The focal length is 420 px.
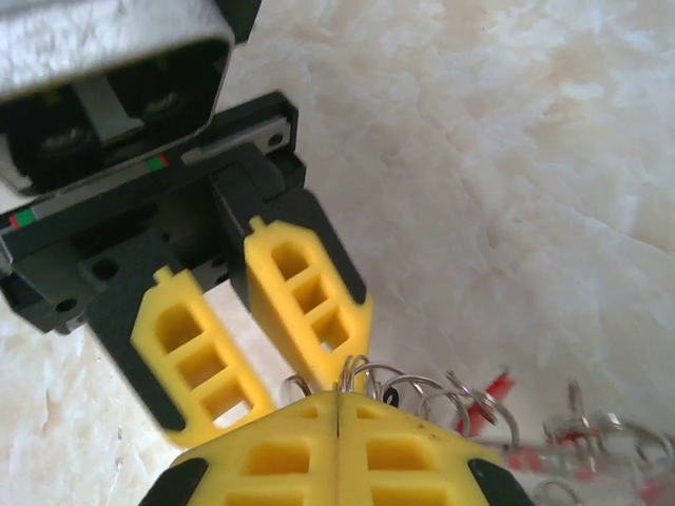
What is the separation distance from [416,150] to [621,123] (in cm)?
12.7

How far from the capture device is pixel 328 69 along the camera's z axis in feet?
1.05

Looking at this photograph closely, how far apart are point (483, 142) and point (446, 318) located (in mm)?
120

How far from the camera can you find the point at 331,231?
0.410 feet

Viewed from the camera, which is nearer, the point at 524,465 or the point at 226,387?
the point at 226,387

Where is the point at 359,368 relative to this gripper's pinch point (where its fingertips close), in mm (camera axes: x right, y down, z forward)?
(5, -4, 24)

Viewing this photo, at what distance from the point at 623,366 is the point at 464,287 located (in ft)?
0.28

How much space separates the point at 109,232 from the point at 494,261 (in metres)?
0.20

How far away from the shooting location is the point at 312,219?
0.405ft

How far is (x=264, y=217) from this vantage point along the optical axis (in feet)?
0.39

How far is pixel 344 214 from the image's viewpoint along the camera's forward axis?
0.27 m

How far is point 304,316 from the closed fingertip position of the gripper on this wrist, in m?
0.03

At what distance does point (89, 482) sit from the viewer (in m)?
0.23

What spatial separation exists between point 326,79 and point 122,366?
0.28 meters

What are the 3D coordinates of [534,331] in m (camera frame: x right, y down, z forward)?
(0.105, 0.040, 0.220)

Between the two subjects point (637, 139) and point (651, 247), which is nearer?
point (651, 247)

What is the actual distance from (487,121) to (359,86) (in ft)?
0.32

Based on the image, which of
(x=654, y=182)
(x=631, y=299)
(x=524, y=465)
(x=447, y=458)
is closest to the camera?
(x=447, y=458)

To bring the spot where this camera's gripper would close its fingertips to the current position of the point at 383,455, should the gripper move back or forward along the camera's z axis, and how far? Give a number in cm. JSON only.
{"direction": "back", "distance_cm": 2.2}

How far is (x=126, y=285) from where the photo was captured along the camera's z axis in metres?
0.10

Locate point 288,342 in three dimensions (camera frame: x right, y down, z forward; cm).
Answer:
(-1.5, 2.6, 12.7)

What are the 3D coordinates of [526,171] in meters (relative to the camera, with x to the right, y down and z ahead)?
(0.117, -0.054, 0.256)

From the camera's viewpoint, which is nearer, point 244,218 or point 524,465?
point 244,218

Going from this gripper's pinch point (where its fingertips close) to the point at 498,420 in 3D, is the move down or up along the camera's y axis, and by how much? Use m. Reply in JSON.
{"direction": "down", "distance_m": 0.046}

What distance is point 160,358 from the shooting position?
0.10 m

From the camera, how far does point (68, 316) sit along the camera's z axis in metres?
0.13

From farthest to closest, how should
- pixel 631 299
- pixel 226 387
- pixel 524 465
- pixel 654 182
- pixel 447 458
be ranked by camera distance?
pixel 654 182
pixel 631 299
pixel 524 465
pixel 226 387
pixel 447 458
